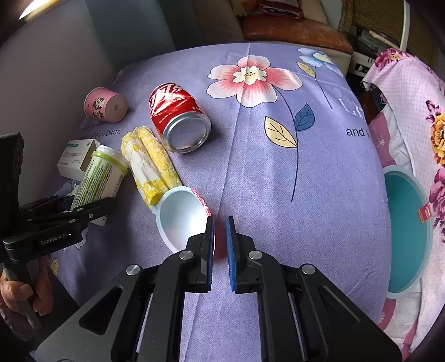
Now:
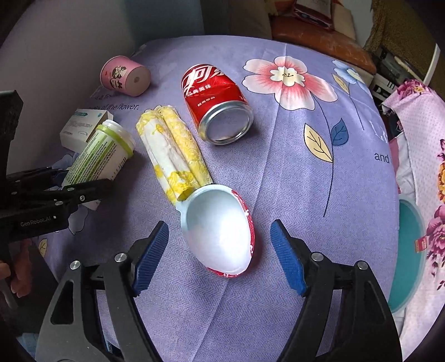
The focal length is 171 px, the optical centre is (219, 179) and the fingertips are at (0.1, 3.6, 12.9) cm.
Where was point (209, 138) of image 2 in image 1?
[174, 149]
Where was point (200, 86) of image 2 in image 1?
[162, 104]
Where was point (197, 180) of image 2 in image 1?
[166, 185]
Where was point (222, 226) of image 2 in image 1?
[191, 223]
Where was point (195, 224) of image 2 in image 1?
[170, 223]
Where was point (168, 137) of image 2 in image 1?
[143, 154]
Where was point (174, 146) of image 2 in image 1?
[148, 160]
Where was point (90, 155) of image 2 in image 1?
[91, 179]
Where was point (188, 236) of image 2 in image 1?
[163, 233]
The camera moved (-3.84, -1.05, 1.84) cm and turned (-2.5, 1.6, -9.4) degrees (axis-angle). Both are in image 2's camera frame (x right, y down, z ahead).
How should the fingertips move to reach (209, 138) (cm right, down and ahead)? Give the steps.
Match in image 1: (174, 149)
Lens distortion: small
With the camera's turn undone = (174, 149) rotated by (2.5, -1.6, 9.4) degrees = (175, 134)
Shift in x = 175 - 209 = -34 px
Pixels from centre = 175 - 219 = -44 px
Depth = (focal length * move right - pixels from centre * move ahead) / shift = (171 * (-3.84) - (-44) * 1.84) / (-34) = (-656.64 - (-80.96)) / (-34) = -575.68 / (-34) = 16.9 cm
Right of the camera = (x - centre x) * depth / focal length = (209 - 219) * 16.9 / 171 = -1.0 cm
Down from the camera = (y - centre y) * depth / focal length = (138 - 179) * 16.9 / 171 = -4.1 cm
From the fingertips = (right, down, depth) - fingertips = (-1.0, -4.1, 16.9) - (0.1, 3.6, 12.9) = (-1.1, -7.7, 4.0) cm
Would closing now pinch that exact spot? no
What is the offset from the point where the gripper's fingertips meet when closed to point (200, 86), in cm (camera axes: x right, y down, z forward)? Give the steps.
Match in image 1: (162, 104)
Lens distortion: too large to triangulate
Depth by eye ≈ 16.3 cm
Right of the camera ≈ -2.0 cm
Down from the camera ≈ -9.9 cm
From the fingertips = (right, down, depth) - fingertips = (-2.0, -9.9, 16.3) - (0.1, 3.6, 12.9) = (-2.1, -13.5, 3.4) cm
Would closing now pinch that exact spot? no
